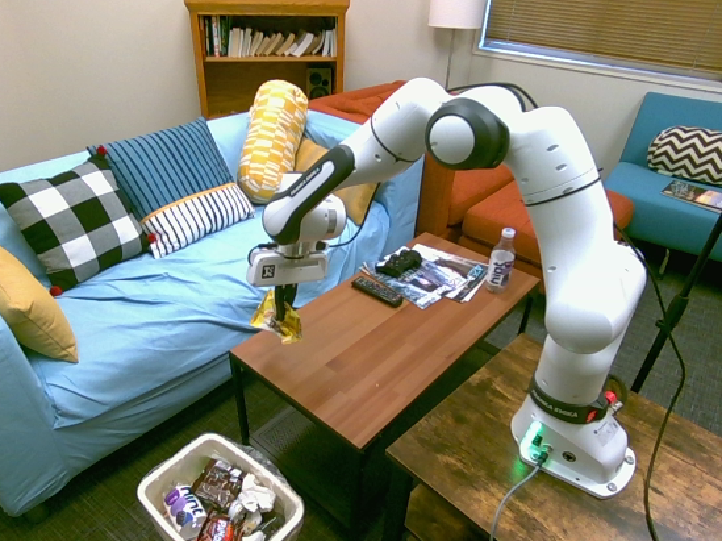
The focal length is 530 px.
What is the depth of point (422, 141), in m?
0.859
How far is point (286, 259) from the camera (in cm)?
116.6
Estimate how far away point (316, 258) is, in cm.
121.9
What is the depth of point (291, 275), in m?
1.196
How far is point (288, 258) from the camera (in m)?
1.165
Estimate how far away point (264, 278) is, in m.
1.157
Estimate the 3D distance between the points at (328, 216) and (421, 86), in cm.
31.9
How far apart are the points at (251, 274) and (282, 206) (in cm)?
20.9
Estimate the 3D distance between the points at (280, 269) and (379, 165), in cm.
37.5
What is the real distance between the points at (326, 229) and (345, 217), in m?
0.052
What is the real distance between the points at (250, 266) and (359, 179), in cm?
35.0
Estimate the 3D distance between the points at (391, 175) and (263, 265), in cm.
36.2
